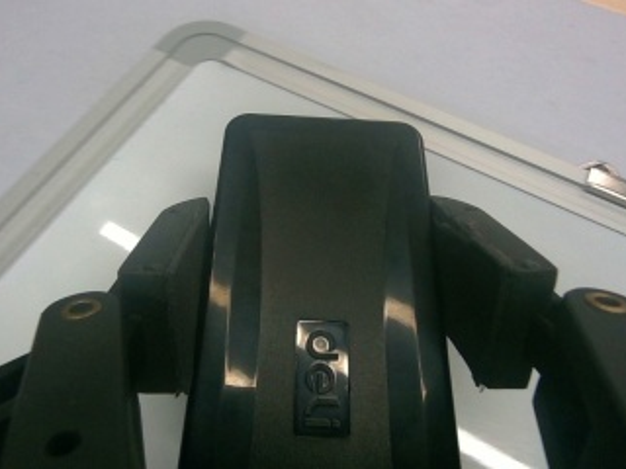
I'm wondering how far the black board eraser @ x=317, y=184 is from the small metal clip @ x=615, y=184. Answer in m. 0.107 m
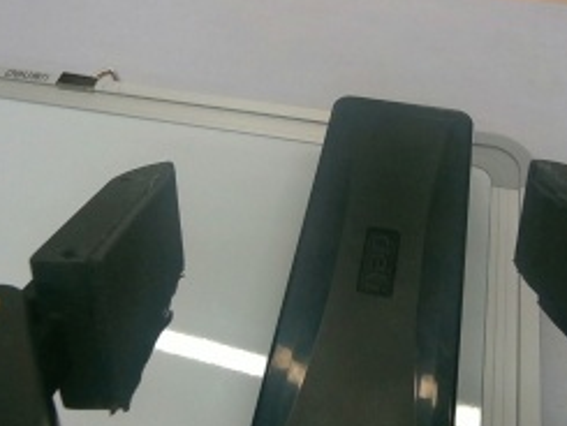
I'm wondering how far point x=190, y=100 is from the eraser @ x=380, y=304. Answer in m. 0.131 m
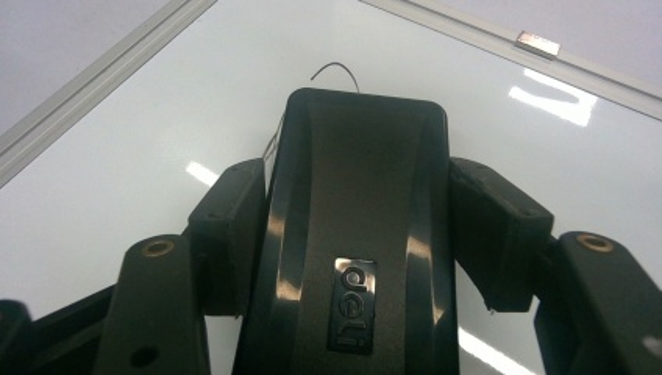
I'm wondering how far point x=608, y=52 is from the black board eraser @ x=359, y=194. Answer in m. 0.174 m
